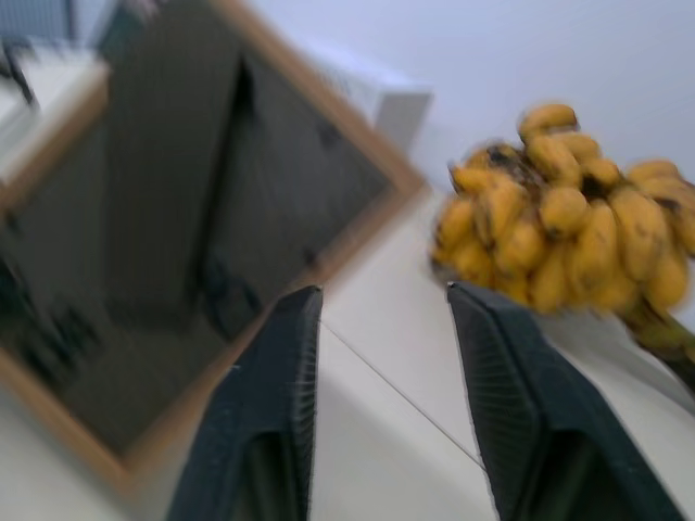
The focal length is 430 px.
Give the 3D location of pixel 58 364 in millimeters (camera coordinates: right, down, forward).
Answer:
(-136, 50, 200)

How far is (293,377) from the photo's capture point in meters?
0.064

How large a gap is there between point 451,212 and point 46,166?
0.350m

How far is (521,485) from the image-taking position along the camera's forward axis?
0.064 metres

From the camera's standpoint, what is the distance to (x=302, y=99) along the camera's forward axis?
6.75 inches

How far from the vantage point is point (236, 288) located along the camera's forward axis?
17.1 centimetres

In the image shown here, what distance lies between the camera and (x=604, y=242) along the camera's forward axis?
380 mm

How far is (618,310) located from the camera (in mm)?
419

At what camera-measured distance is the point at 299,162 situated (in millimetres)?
170

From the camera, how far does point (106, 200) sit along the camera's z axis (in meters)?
0.176

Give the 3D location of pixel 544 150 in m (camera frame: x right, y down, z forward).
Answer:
(0.220, -0.120, 0.464)

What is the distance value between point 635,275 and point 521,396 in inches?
15.65

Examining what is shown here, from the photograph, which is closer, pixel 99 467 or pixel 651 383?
pixel 99 467

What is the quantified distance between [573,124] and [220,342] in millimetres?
537

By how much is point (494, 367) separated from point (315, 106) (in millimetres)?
133

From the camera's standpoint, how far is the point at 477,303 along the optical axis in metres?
0.084

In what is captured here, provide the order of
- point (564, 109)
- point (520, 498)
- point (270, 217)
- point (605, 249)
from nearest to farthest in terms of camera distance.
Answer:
point (520, 498), point (270, 217), point (605, 249), point (564, 109)

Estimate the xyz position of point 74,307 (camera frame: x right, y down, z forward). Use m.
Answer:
(-0.126, 0.023, 0.197)

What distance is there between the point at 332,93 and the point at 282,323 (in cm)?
13.3

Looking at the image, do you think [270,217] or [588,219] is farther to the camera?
[588,219]

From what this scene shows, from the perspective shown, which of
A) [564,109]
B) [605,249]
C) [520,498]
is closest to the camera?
[520,498]

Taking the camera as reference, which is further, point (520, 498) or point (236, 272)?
point (236, 272)

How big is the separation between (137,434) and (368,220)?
14.5cm
